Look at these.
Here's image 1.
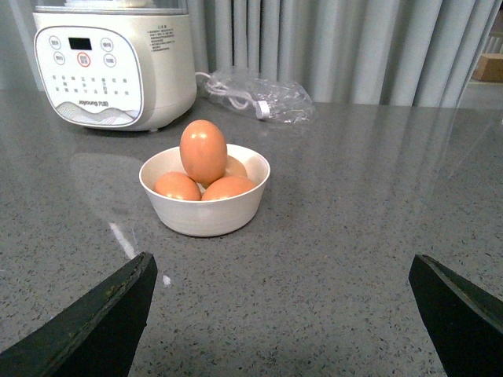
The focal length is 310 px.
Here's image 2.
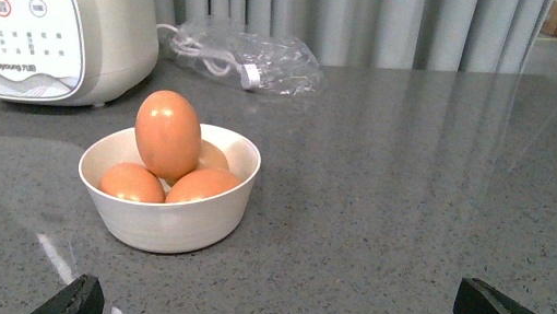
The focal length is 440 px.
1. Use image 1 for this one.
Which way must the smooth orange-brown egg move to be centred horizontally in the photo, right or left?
Right
